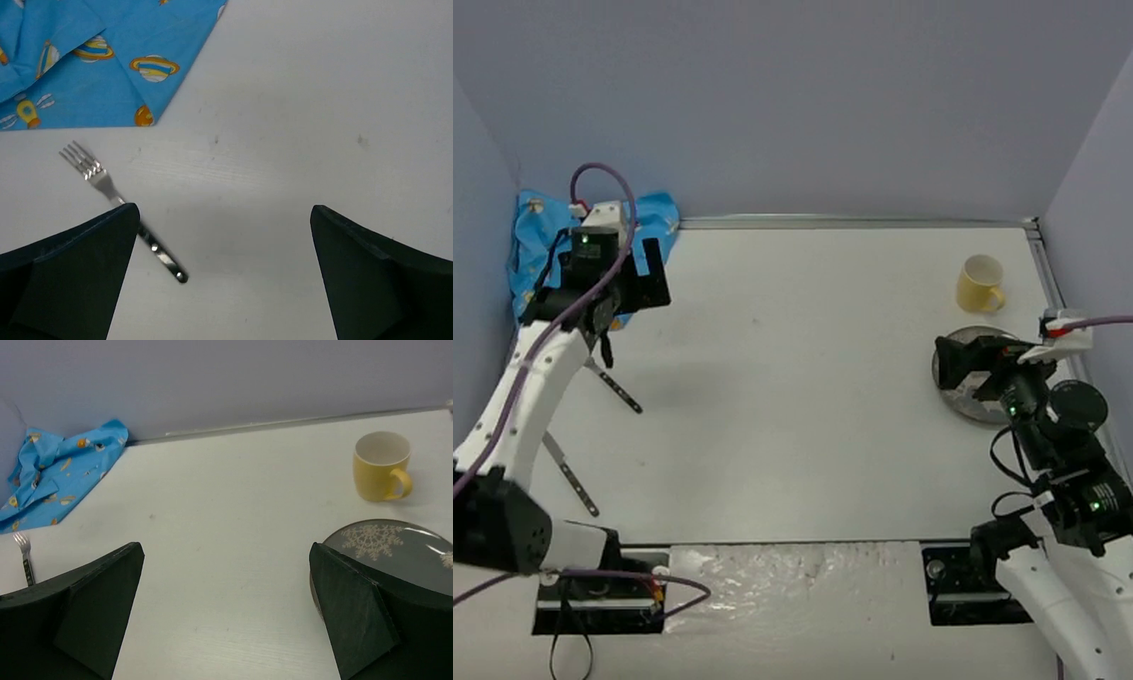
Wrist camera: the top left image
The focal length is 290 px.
**Question:** From the jaws, how far left or right is the fork at pixel (112,191) in metres? Tell me briefly.
**Answer:** About 0.145 m to the left, I think.

**Question:** Compared with the jaws, is the blue cloth at pixel (96,53) on the left or the right? Tell me briefly.
**Answer:** Going by the photo, left.

**Question:** Estimate the camera's range to the fork at pixel (112,191). Report lengths in metres. Tell me briefly.
**Answer:** 0.355 m from the camera.

